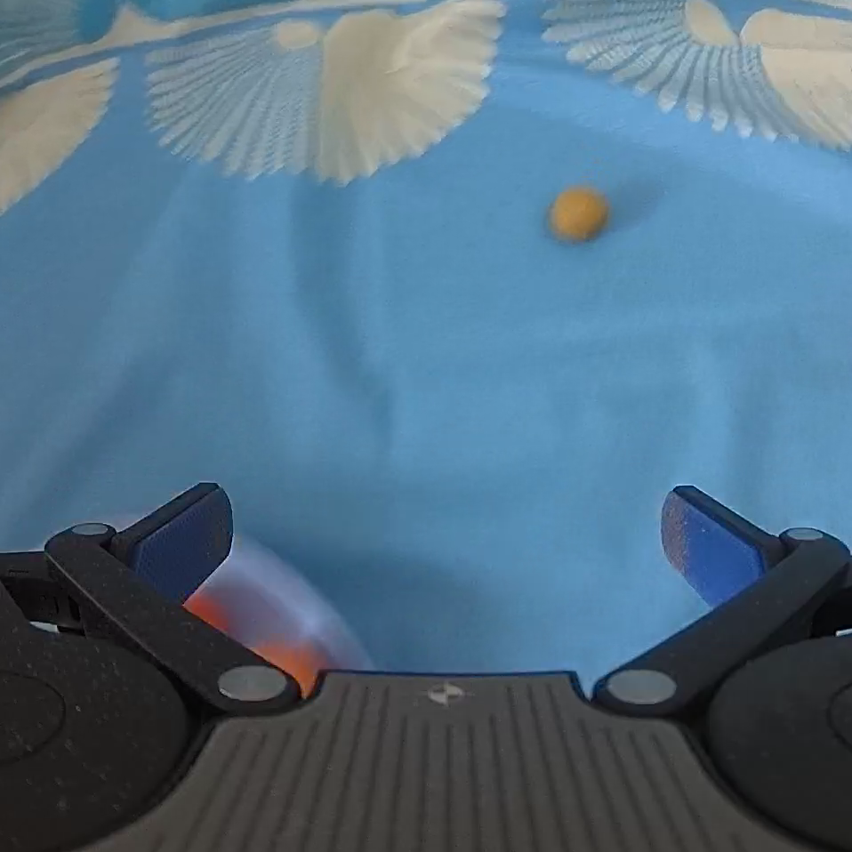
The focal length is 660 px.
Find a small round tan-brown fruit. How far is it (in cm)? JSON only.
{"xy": [581, 212], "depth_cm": 31.1}
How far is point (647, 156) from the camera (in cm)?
34.5
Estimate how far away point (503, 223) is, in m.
0.33
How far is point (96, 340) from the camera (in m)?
0.31
